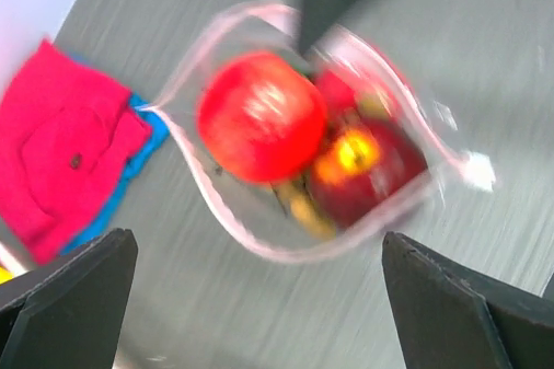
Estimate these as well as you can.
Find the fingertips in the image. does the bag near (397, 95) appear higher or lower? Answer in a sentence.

The bag near (397, 95) is higher in the image.

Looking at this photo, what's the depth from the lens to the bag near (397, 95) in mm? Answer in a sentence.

The camera is separated from the bag near (397, 95) by 233 mm.

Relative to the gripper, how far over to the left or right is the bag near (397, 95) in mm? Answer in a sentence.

Centering the tool tip on the bag near (397, 95) calls for a sideways translation of 75 mm right.

